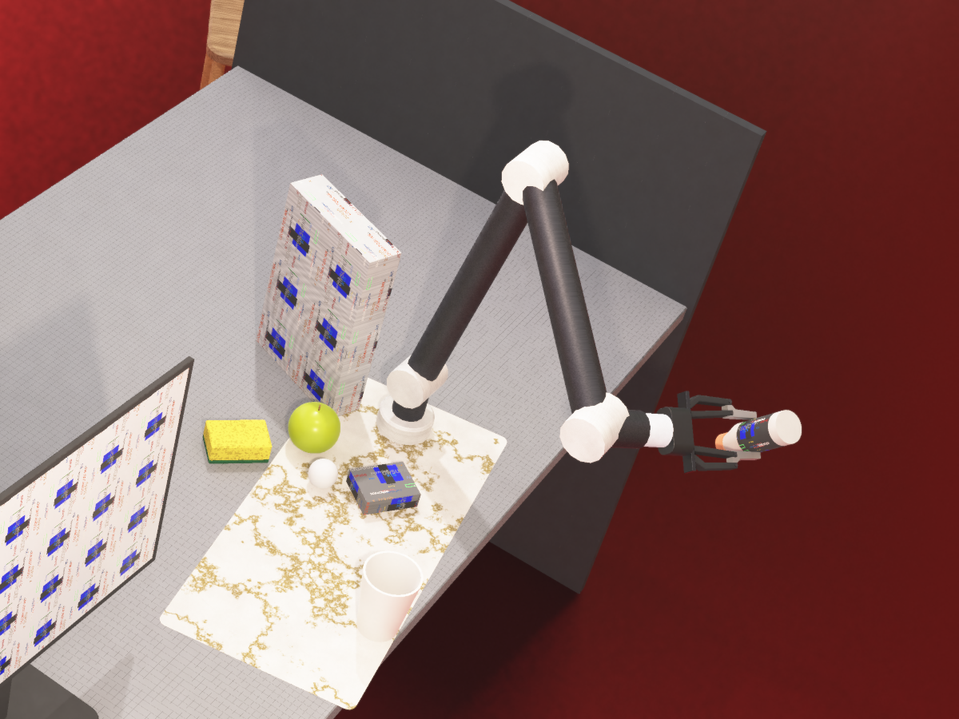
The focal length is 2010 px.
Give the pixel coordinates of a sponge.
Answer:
(236,442)

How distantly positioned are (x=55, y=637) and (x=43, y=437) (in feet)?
1.567

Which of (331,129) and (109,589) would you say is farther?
(331,129)

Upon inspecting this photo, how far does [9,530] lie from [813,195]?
10.995 ft

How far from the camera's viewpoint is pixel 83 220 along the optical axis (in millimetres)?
3226

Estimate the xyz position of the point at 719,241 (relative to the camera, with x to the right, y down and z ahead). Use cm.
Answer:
(39.9, -19.6, 334.0)

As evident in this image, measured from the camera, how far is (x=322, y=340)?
2962mm

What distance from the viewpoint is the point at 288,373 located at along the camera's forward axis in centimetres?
305.9

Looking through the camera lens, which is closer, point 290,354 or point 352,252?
point 352,252

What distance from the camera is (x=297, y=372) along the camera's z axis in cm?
303.8

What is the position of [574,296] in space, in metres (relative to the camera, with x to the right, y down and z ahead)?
(0.122, -0.081, 2.593)

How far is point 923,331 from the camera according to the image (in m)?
4.834

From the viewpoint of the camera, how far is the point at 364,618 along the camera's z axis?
8.800ft

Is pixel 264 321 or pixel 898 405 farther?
pixel 898 405

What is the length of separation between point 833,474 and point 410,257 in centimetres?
139.0

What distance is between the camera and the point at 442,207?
3.486 meters

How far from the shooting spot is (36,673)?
251.6 cm

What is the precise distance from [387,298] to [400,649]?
3.266ft

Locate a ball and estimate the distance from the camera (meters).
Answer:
[323,473], 2.868 meters
